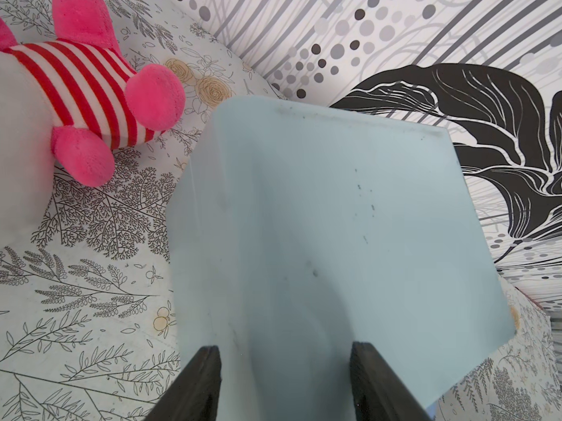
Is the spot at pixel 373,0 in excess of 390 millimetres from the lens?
no
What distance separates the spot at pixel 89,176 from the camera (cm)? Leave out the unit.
16.3
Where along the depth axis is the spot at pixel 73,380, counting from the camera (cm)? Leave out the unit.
18.4
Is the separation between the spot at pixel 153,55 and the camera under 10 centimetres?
no
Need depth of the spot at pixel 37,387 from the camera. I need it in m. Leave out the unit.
0.175
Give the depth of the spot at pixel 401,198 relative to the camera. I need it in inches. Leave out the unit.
5.7
